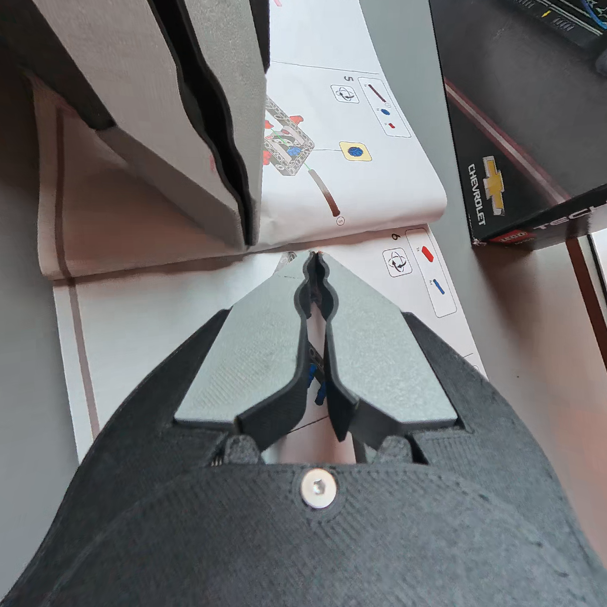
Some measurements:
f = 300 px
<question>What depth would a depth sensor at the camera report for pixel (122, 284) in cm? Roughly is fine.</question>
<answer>13 centimetres.</answer>
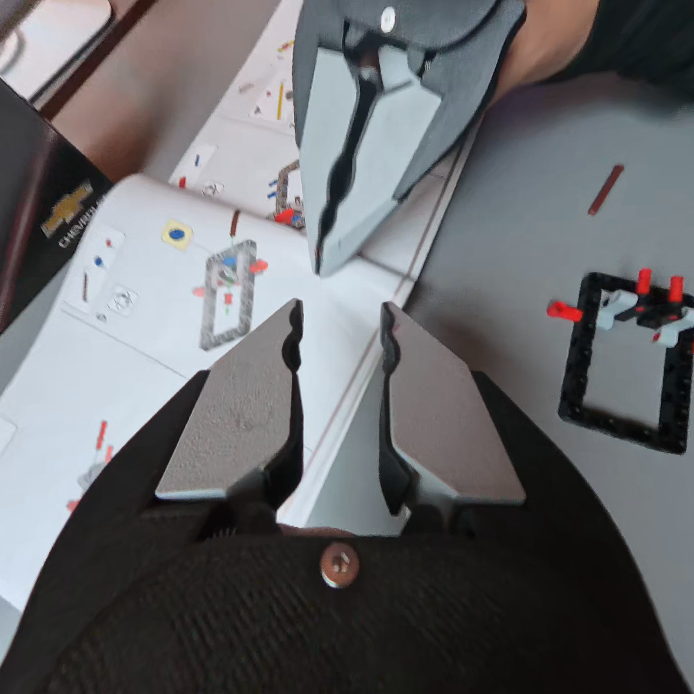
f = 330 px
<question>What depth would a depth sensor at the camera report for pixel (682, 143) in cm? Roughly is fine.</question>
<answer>21 centimetres.</answer>
